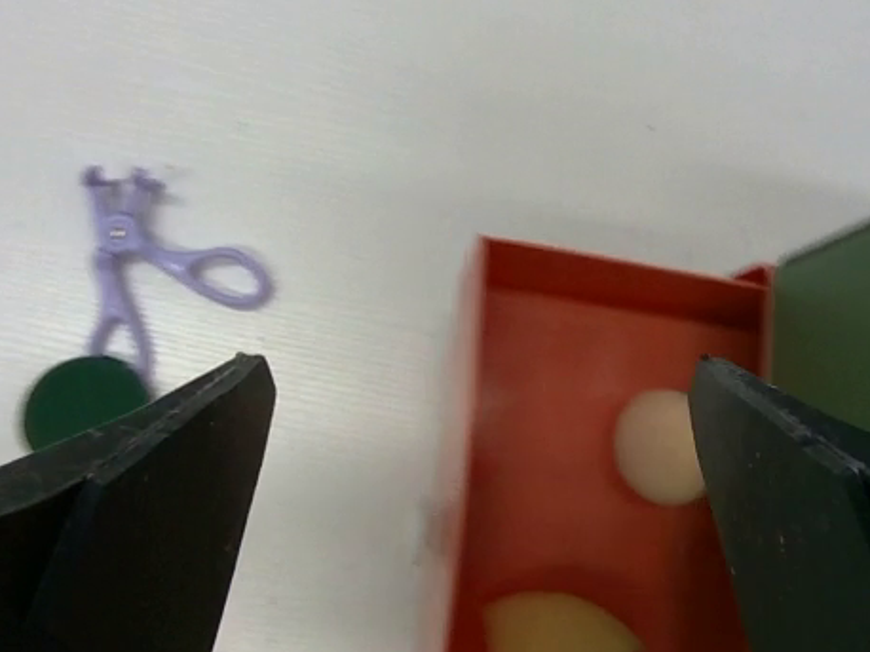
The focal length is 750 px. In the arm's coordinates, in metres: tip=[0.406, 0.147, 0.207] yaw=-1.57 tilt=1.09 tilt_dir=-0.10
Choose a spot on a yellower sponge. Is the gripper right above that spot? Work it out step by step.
Yellower sponge: pixel (563, 651)
Where the gripper would land: (397, 409)
Offset right in the picture ≈ 0.048 m
Offset up in the picture ≈ -0.081 m
Picture right, in the arm's axes = (cos(yaw), sin(yaw)) = (cos(-1.57), sin(-1.57)) = (0.001, -1.000)
Picture up, in the arm's axes = (-sin(yaw), cos(yaw)) = (1.000, 0.001)
Move = offset right · picture right + offset up · picture up = 0.048 · (0.001, -1.000) + (-0.081) · (1.000, 0.001) = (-0.081, -0.048) m
Target = tip + move = (0.406, 0.147) + (-0.081, -0.048) = (0.325, 0.099) m
Distance to move = √((-0.081)² + (-0.048)²) = 0.094 m
Lined up (within 0.02 m)? 0.094 ≥ 0.02, so no
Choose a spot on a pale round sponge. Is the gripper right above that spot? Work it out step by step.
Pale round sponge: pixel (658, 447)
Where the gripper would land: (397, 409)
Offset right in the picture ≈ 0.087 m
Offset up in the picture ≈ -0.016 m
Picture right, in the arm's axes = (cos(yaw), sin(yaw)) = (cos(-1.57), sin(-1.57)) = (0.001, -1.000)
Picture up, in the arm's axes = (-sin(yaw), cos(yaw)) = (1.000, 0.001)
Move = offset right · picture right + offset up · picture up = 0.087 · (0.001, -1.000) + (-0.016) · (1.000, 0.001) = (-0.016, -0.087) m
Target = tip + move = (0.406, 0.147) + (-0.016, -0.087) = (0.390, 0.060) m
Distance to move = √((-0.016)² + (-0.087)²) = 0.088 m
Lined up (within 0.02 m)? 0.088 ≥ 0.02, so no
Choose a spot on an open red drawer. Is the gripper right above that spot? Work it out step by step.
Open red drawer: pixel (568, 356)
Where the gripper would land: (397, 409)
Offset right in the picture ≈ 0.063 m
Offset up in the picture ≈ 0.019 m
Picture right, in the arm's axes = (cos(yaw), sin(yaw)) = (cos(-1.57), sin(-1.57)) = (0.001, -1.000)
Picture up, in the arm's axes = (-sin(yaw), cos(yaw)) = (1.000, 0.001)
Move = offset right · picture right + offset up · picture up = 0.063 · (0.001, -1.000) + 0.019 · (1.000, 0.001) = (0.019, -0.063) m
Target = tip + move = (0.406, 0.147) + (0.019, -0.063) = (0.425, 0.084) m
Distance to move = √(0.019² + (-0.063)²) = 0.066 m
Lined up (within 0.02 m)? 0.066 ≥ 0.02, so no
